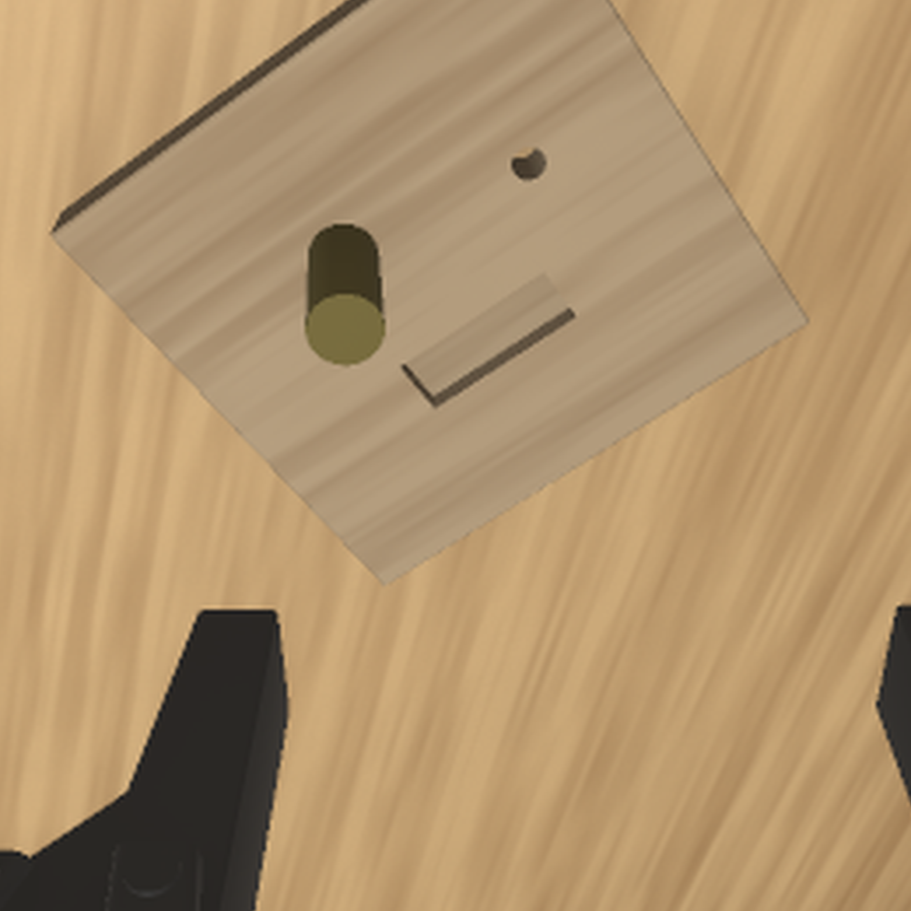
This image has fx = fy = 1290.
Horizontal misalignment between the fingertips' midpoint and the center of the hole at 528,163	2.0 centimetres
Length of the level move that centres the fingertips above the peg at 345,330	2.5 centimetres
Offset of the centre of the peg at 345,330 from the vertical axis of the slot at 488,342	3.1 centimetres
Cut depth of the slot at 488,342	0.5 centimetres
